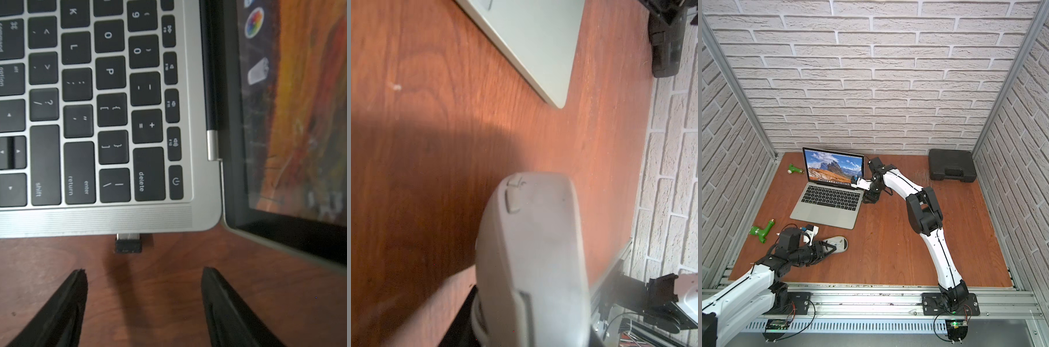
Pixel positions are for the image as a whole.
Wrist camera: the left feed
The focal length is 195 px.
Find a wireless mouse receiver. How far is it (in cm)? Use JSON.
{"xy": [129, 244], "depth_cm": 10.7}
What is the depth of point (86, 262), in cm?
11.3
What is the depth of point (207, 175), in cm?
10.6
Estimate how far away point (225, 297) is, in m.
0.07
